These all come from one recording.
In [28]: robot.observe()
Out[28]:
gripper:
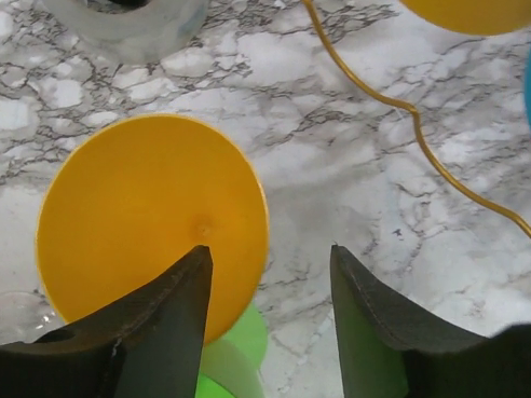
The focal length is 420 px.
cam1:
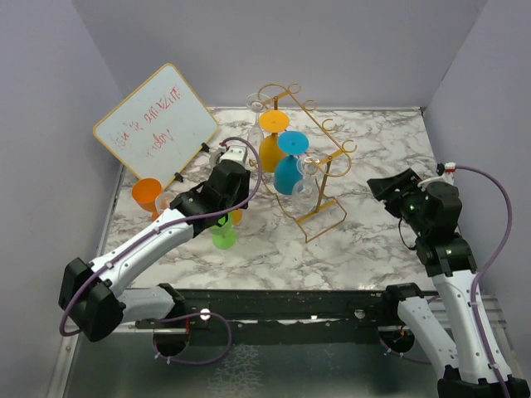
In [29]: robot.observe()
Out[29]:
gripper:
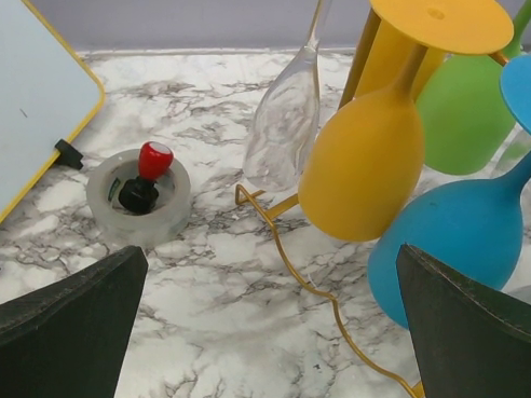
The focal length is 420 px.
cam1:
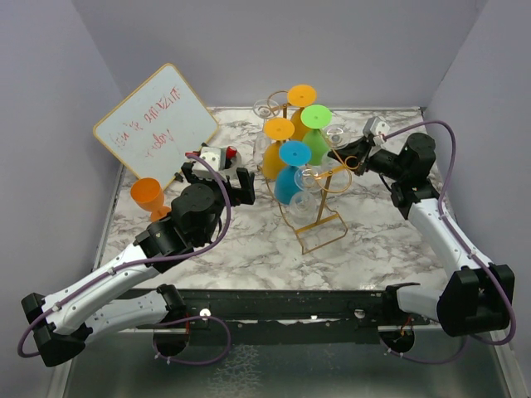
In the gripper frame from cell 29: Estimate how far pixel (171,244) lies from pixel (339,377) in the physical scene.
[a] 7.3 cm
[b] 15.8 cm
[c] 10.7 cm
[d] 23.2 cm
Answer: [d]
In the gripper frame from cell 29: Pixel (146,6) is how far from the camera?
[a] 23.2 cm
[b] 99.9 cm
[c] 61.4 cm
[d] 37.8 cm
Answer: [c]
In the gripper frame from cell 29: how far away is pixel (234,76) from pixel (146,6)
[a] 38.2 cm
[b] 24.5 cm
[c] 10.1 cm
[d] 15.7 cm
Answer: [d]
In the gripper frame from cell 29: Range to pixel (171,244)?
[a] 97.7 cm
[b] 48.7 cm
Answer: [b]
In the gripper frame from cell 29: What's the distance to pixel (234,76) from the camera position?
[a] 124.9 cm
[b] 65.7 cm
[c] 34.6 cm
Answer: [b]
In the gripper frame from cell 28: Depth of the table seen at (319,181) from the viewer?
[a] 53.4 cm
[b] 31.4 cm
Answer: [b]
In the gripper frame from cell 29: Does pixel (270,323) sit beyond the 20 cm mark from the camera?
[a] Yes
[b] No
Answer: [a]
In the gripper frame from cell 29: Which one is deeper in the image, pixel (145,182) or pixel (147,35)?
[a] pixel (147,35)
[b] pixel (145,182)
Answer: [a]
